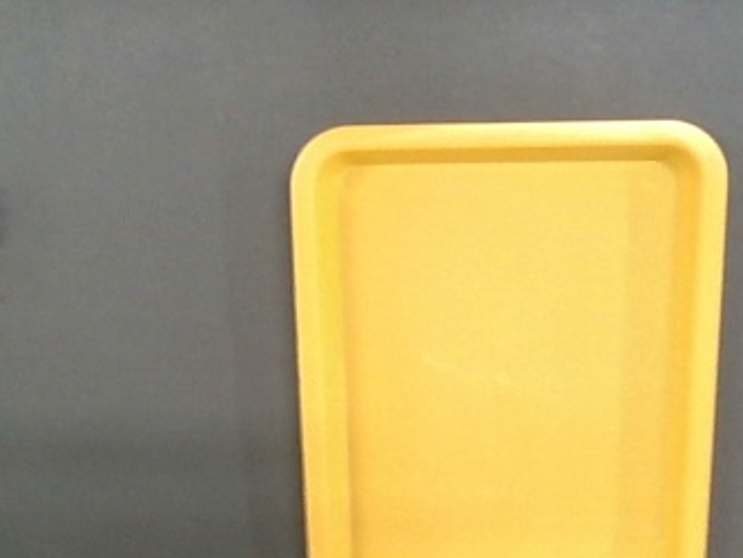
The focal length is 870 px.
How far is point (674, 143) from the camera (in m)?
0.522
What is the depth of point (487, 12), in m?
0.535
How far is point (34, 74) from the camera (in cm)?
56.5
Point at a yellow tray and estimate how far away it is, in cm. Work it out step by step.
Pixel: (509, 282)
Endpoints: (300, 373), (715, 373)
Span in pixels = 715 - 300 = 415 px
Physical span ~ 26.5 cm
Depth = focal length * physical span / span in pixels = 870 * 26.5 / 415 = 55.6 cm
